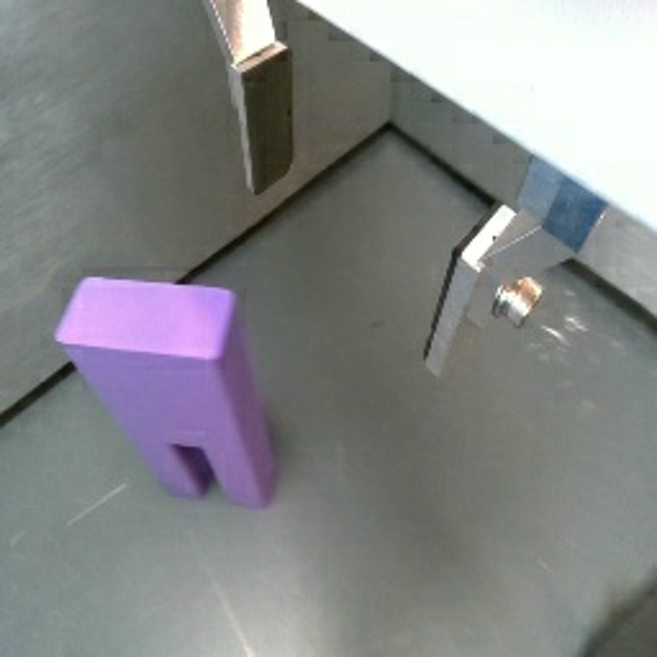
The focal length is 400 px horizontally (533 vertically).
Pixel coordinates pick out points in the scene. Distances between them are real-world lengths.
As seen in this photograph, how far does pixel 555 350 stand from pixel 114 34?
0.28 m

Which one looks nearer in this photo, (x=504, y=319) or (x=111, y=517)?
(x=111, y=517)

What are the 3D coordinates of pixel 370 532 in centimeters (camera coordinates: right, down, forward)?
(2.4, 7.1, 18.9)

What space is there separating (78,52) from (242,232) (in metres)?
0.12

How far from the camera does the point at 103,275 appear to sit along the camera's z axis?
9.36 inches

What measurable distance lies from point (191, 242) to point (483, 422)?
0.19 meters

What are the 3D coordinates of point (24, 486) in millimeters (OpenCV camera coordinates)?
(-154, 60, 207)

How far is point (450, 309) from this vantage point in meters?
0.12

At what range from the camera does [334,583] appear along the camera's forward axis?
0.18 meters

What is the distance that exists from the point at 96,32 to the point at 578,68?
0.775 feet

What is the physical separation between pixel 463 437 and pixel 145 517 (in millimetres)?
164

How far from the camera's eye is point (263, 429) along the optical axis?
0.18 meters

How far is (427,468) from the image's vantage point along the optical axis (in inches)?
7.96

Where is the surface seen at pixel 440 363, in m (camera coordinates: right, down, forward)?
(0.042, 0.008, 0.141)

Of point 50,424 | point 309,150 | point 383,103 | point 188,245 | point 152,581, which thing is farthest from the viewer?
point 383,103

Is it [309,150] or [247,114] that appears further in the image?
[309,150]

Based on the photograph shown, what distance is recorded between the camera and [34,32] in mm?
193

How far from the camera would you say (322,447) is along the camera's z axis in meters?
0.21

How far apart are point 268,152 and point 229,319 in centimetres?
7.6

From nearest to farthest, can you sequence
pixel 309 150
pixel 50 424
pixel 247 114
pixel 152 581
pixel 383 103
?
pixel 247 114, pixel 152 581, pixel 50 424, pixel 309 150, pixel 383 103

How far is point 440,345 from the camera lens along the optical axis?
13.7 cm

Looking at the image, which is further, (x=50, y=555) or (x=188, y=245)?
(x=188, y=245)

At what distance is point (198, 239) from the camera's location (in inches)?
10.31
